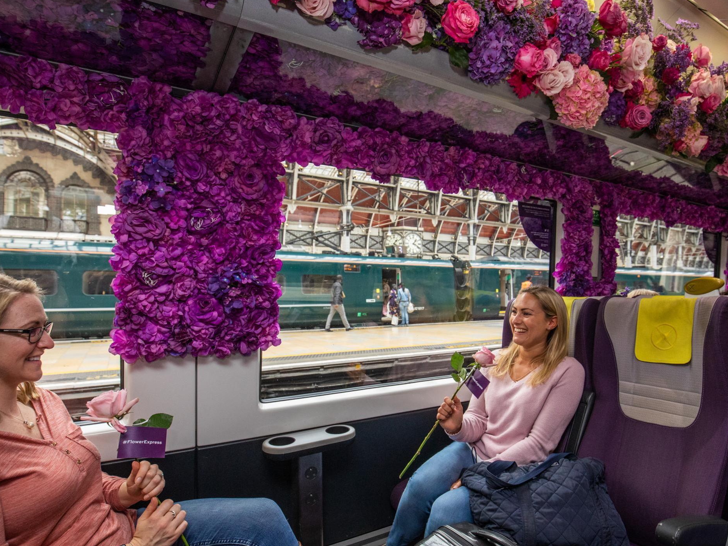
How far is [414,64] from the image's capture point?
1989 millimetres

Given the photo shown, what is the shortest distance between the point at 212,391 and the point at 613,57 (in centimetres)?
278

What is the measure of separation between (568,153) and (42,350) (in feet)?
10.6

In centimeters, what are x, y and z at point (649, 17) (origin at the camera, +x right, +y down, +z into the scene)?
(161, -144, 269)

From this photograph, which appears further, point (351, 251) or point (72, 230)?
point (351, 251)

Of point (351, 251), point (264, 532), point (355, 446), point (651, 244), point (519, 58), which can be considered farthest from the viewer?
point (651, 244)

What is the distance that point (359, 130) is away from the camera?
2788mm

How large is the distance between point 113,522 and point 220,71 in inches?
71.2

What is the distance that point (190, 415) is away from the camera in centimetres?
236

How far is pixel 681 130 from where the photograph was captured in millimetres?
2964

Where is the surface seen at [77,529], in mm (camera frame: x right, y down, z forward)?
(-868, 777, 1441)

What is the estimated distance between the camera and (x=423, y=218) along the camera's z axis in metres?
3.78

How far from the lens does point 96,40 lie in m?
1.83

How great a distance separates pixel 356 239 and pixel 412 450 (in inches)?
62.4

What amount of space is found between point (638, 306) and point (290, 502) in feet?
6.68

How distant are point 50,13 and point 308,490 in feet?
7.48

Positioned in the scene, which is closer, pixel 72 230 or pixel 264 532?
pixel 264 532

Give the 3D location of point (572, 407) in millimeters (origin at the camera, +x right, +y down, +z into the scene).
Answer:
(966, 623, 2208)

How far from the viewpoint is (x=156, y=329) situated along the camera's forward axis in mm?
2212

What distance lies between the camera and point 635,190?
14.7ft

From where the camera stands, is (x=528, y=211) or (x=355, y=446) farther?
(x=528, y=211)

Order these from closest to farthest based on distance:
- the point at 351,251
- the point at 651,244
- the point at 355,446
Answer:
the point at 355,446
the point at 351,251
the point at 651,244

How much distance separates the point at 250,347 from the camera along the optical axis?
8.02 feet
